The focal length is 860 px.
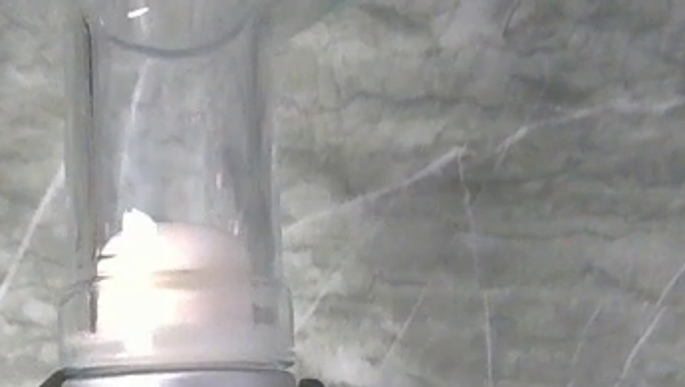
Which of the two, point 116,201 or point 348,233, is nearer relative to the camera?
point 116,201

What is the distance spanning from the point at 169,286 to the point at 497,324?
0.366 feet

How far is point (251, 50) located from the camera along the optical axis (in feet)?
0.46

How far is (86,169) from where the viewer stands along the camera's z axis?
0.13 m

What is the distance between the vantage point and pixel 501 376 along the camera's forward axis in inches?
8.22

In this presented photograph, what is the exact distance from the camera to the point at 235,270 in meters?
0.12

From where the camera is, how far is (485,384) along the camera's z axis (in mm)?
209

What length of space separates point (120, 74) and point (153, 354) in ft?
0.15

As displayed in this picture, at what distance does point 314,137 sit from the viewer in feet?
0.71

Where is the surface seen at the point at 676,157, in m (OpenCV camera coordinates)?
(0.073, -0.007, 0.204)

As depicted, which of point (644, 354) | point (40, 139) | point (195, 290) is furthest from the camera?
point (40, 139)

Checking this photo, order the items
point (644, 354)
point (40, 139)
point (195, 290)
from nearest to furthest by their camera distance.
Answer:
point (195, 290), point (644, 354), point (40, 139)

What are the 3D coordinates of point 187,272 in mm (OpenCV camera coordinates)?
(-22, 11, 119)

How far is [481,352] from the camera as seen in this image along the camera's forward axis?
209mm

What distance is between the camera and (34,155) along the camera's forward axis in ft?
0.74

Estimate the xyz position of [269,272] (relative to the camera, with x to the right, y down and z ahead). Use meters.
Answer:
(-0.011, 0.012, 0.126)

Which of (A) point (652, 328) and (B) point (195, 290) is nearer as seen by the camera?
(B) point (195, 290)

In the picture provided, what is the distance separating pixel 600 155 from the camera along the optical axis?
20.7cm

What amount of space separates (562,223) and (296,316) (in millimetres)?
67

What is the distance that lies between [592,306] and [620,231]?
0.02m

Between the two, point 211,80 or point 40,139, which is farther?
point 40,139

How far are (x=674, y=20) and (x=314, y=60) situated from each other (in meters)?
0.08

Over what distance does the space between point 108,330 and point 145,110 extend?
3.5 cm
